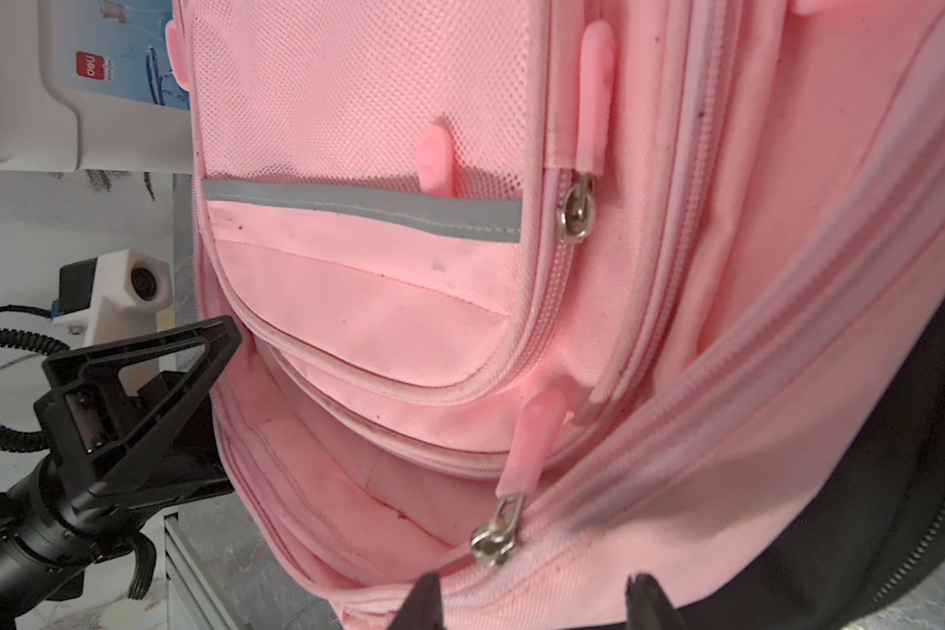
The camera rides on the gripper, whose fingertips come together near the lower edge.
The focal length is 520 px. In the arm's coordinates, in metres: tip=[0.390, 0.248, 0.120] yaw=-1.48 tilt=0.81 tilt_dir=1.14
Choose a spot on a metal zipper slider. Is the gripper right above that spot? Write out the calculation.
Metal zipper slider: pixel (493, 540)
Spot straight below the gripper: (597, 559)
Gap right in the image ~ -0.019 m
Gap up in the image ~ 0.003 m
Image right, in the arm's axes = (cos(yaw), sin(yaw)) = (cos(-1.48), sin(-1.48)) = (0.091, -0.996)
Image up, in the arm's axes = (-sin(yaw), cos(yaw)) = (0.996, 0.091)
Move = gap right * image right + gap up * image up = -0.019 * (0.091, -0.996) + 0.003 * (0.996, 0.091) = (0.001, 0.019) m
Goal = tip + move = (0.390, 0.248) + (0.001, 0.019) = (0.391, 0.267) m
Distance to move = sqrt(0.001**2 + 0.019**2) = 0.019 m
Lined up (within 0.02 m)? 0.019 < 0.02, so yes
